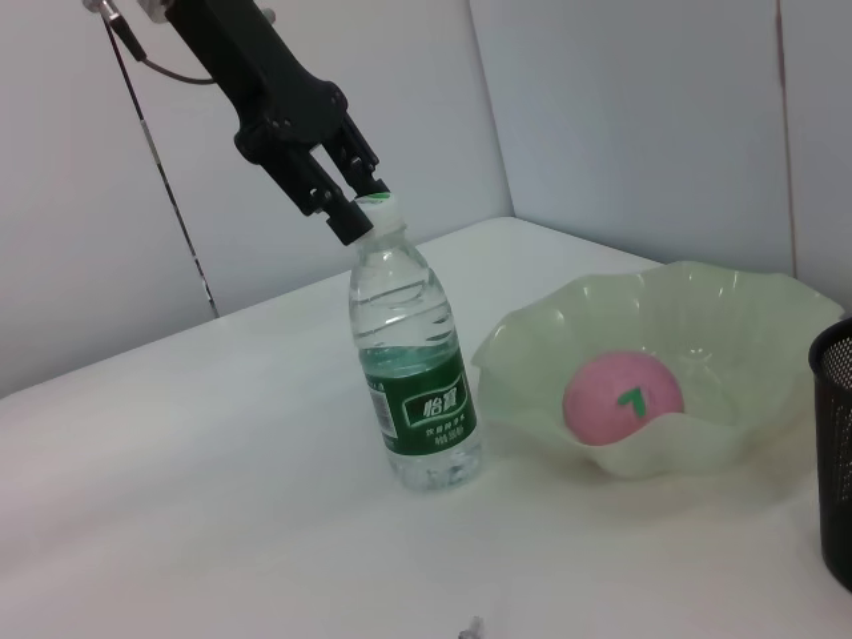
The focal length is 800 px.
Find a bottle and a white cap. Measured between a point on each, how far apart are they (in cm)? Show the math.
Bottle: pixel (404, 326), depth ≈ 45.0 cm
White cap: pixel (380, 207), depth ≈ 43.1 cm
Gap across the image ≈ 6.5 cm
Depth gap = 45.0 − 43.1 = 1.9 cm
Straight-line distance = √(gap across the image² + depth gap²) = √(6.5² + 1.9²) = 6.8 cm
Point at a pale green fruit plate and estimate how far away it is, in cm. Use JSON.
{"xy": [732, 332], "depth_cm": 53.8}
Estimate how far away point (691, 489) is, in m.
0.439
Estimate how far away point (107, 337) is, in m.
0.856
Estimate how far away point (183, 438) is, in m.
0.632
